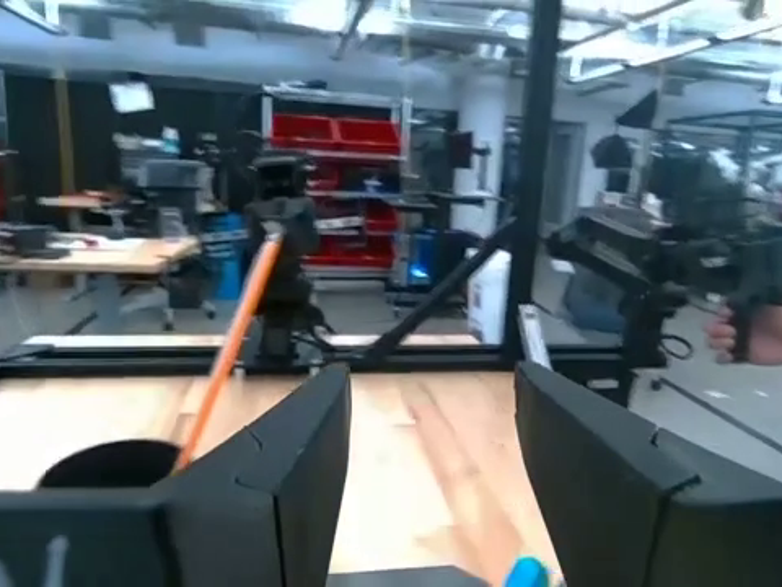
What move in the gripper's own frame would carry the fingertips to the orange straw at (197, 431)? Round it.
left 5 inches, down 5 inches, forward 6 inches
